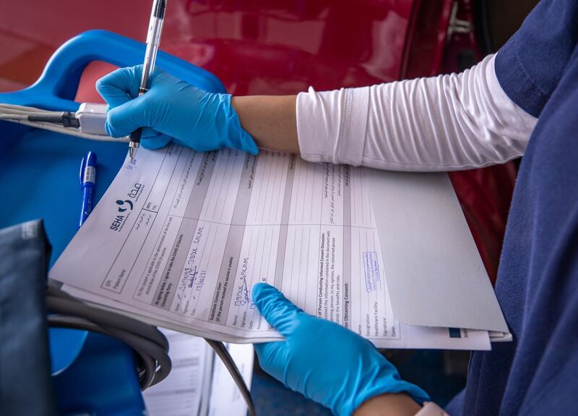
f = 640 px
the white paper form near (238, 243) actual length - 12 in
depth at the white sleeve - 21 in
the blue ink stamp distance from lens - 18 in
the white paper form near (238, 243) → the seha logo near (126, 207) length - 3 in
